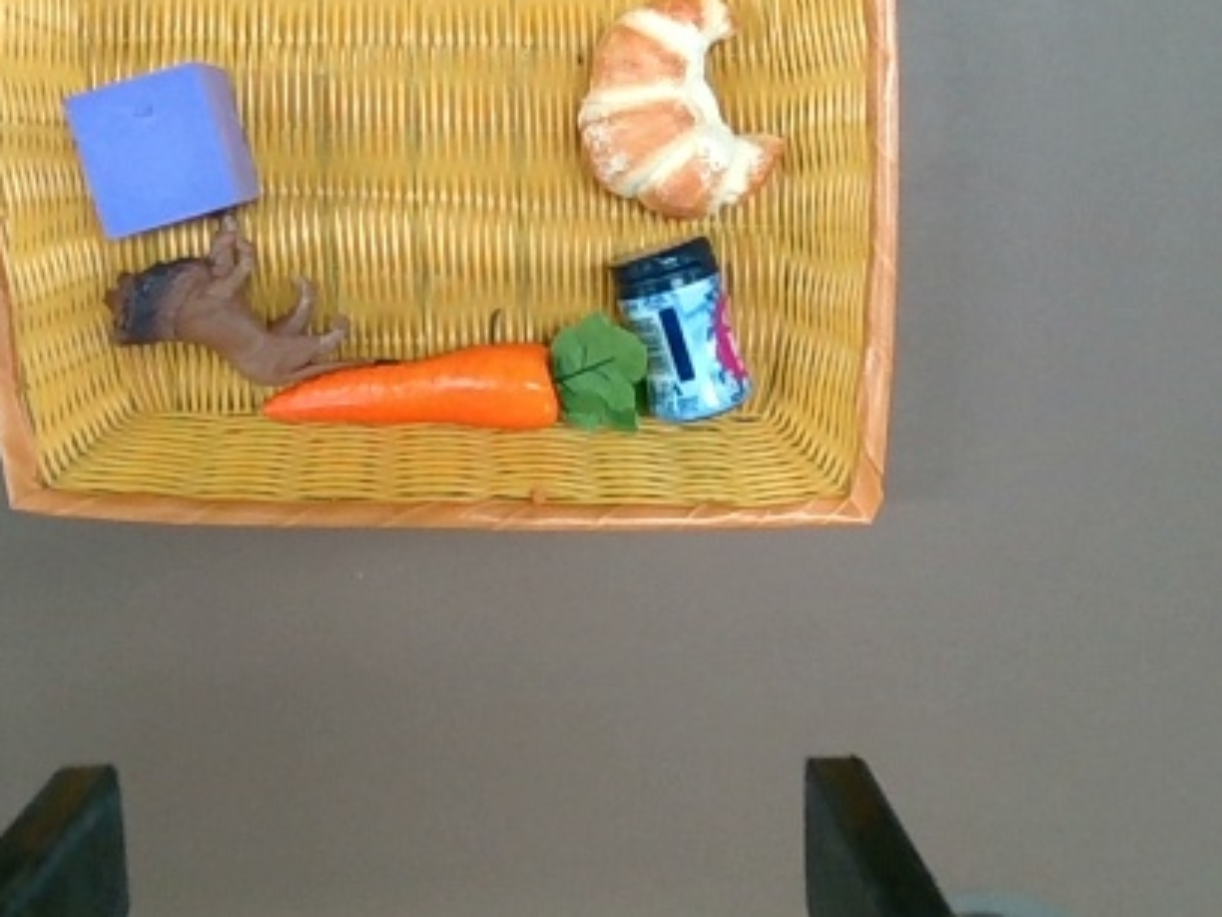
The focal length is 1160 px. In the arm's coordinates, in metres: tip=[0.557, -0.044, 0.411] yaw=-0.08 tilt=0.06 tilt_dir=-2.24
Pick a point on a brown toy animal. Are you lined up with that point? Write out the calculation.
Brown toy animal: pixel (190, 298)
Where the gripper would land: (542, 348)
Error right in the picture ≈ -0.162 m
Error up in the picture ≈ 0.026 m
Picture right, in the arm's axes = (cos(yaw), sin(yaw)) = (cos(-0.08), sin(-0.08)) = (0.997, -0.080)
Picture up, in the arm's axes = (-sin(yaw), cos(yaw)) = (0.080, 0.997)
Move = error right × picture right + error up × picture up = -0.162 × (0.997, -0.080) + 0.026 × (0.080, 0.997) = (-0.159, 0.039) m
Target = tip + move = (0.557, -0.044) + (-0.159, 0.039) = (0.398, -0.005) m
Length of the move = √((-0.159)² + 0.039²) = 0.164 m
Lined up (within 0.02 m)? 0.164 ≥ 0.02, so no
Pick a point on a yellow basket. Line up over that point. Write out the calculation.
Yellow basket: pixel (402, 4)
Where the gripper would land: (542, 348)
Error right in the picture ≈ -0.063 m
Error up in the picture ≈ 0.157 m
Picture right, in the arm's axes = (cos(yaw), sin(yaw)) = (cos(-0.08), sin(-0.08)) = (0.997, -0.080)
Picture up, in the arm's axes = (-sin(yaw), cos(yaw)) = (0.080, 0.997)
Move = error right × picture right + error up × picture up = -0.063 × (0.997, -0.080) + 0.157 × (0.080, 0.997) = (-0.050, 0.162) m
Target = tip + move = (0.557, -0.044) + (-0.050, 0.162) = (0.507, 0.118) m
Length of the move = √((-0.050)² + 0.162²) = 0.170 m
Already lined up (within 0.02 m)? 0.170 ≥ 0.02, so no
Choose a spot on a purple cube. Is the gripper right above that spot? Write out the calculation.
Purple cube: pixel (163, 142)
Where the gripper would land: (542, 348)
Error right in the picture ≈ -0.158 m
Error up in the picture ≈ 0.096 m
Picture right, in the arm's axes = (cos(yaw), sin(yaw)) = (cos(-0.08), sin(-0.08)) = (0.997, -0.080)
Picture up, in the arm's axes = (-sin(yaw), cos(yaw)) = (0.080, 0.997)
Move = error right × picture right + error up × picture up = -0.158 × (0.997, -0.080) + 0.096 × (0.080, 0.997) = (-0.150, 0.108) m
Target = tip + move = (0.557, -0.044) + (-0.150, 0.108) = (0.407, 0.064) m
Length of the move = √((-0.150)² + 0.108²) = 0.185 m
Lined up (within 0.02 m)? 0.185 ≥ 0.02, so no
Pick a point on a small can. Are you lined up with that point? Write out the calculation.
Small can: pixel (675, 307)
Where the gripper would land: (542, 348)
Error right in the picture ≈ 0.058 m
Error up in the picture ≈ 0.022 m
Picture right, in the arm's axes = (cos(yaw), sin(yaw)) = (cos(-0.08), sin(-0.08)) = (0.997, -0.080)
Picture up, in the arm's axes = (-sin(yaw), cos(yaw)) = (0.080, 0.997)
Move = error right × picture right + error up × picture up = 0.058 × (0.997, -0.080) + 0.022 × (0.080, 0.997) = (0.060, 0.017) m
Target = tip + move = (0.557, -0.044) + (0.060, 0.017) = (0.617, -0.027) m
Length of the move = √(0.060² + 0.017²) = 0.062 m
Lined up (within 0.02 m)? 0.062 ≥ 0.02, so no
